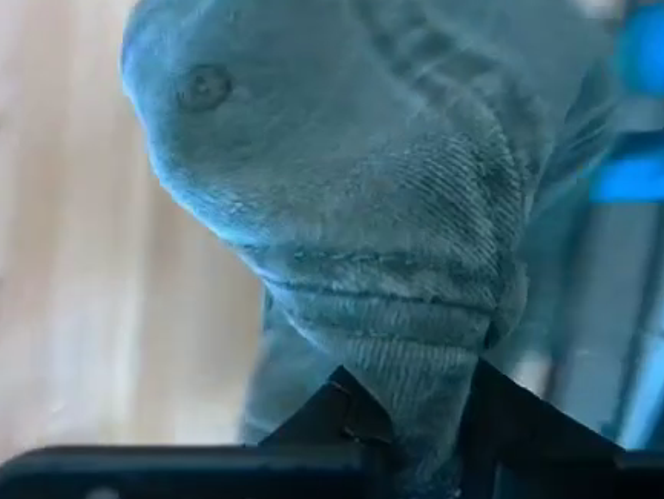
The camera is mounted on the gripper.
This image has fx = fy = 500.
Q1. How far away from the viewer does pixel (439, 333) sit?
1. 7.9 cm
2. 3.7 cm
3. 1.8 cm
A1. 1

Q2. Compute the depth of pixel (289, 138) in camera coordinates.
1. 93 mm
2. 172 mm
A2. 1

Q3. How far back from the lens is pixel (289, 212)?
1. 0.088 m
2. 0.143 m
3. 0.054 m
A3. 1

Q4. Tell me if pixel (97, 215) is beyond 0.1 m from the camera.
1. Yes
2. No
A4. 1

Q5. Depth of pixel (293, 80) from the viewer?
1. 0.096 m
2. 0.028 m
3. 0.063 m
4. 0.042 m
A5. 1

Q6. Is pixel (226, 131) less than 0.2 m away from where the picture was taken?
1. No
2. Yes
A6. 2

